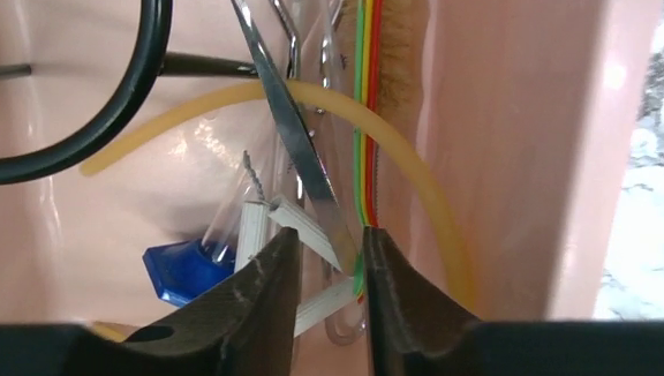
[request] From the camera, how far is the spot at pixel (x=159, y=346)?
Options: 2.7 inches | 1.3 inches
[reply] 2.7 inches
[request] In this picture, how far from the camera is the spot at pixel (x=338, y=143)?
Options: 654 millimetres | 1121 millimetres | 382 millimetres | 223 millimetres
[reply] 223 millimetres
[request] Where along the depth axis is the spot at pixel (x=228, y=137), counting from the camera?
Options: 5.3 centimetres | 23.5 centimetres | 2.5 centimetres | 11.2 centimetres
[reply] 23.5 centimetres
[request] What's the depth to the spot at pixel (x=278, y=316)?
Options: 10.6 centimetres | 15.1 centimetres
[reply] 10.6 centimetres
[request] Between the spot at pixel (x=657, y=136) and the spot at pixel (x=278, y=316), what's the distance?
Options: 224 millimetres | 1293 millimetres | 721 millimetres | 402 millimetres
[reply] 224 millimetres
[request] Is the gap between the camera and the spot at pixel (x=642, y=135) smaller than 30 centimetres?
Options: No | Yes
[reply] Yes
